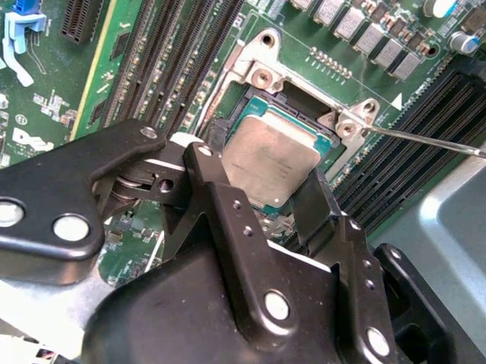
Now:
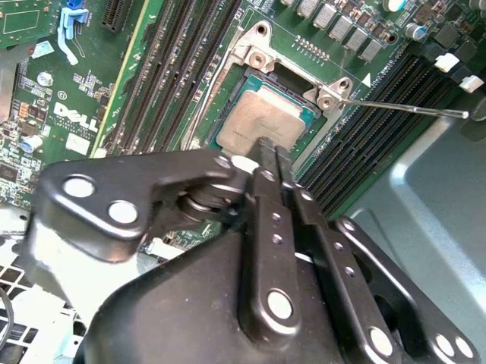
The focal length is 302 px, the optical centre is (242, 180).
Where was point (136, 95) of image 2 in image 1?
[112, 119]
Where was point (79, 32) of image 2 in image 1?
[36, 44]
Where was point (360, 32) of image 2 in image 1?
[393, 43]
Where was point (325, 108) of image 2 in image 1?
[345, 136]
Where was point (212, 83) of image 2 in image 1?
[206, 105]
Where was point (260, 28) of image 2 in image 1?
[265, 38]
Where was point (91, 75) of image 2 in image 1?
[55, 96]
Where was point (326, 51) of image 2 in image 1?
[349, 67]
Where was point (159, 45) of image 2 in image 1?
[138, 60]
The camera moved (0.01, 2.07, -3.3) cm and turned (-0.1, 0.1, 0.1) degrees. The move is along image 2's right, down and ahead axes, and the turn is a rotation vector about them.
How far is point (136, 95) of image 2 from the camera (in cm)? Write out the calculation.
Match in image 1: (112, 119)
Lens distortion: small
Corrected for the turn = (112, 119) rotated by (0.1, -0.1, -0.1) degrees = (111, 119)
Parallax in x = 111 - 136 = -25 px
Pixels from centre = 111 - 242 = -131 px
Depth = (focal length * move right - pixels from centre * move ahead) / parallax = (302 * 0.01 - (-131) * (-3.3)) / (-25) = (3.02 - 432.3) / (-25) = -429.28 / (-25) = 17.2 cm
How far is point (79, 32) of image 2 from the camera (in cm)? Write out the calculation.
Match in image 1: (36, 44)
Lens distortion: small
Corrected for the turn = (36, 44) rotated by (0.1, -0.1, -0.1) degrees = (35, 44)
Parallax in x = 35 - 79 = -44 px
Pixels from centre = 35 - 242 = -207 px
Depth = (focal length * move right - pixels from centre * move ahead) / parallax = (302 * 0.01 - (-207) * (-3.3)) / (-44) = (3.02 - 683.1) / (-44) = -680.08 / (-44) = 15.5 cm
